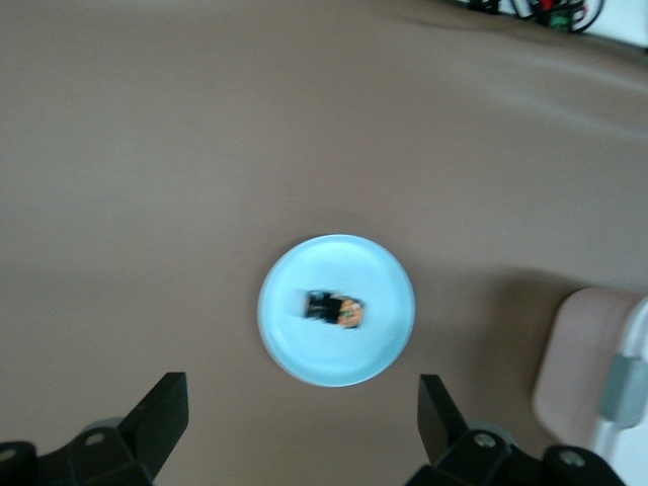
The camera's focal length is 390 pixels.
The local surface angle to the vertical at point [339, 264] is 87°.
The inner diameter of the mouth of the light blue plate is 18 cm.
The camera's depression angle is 85°.
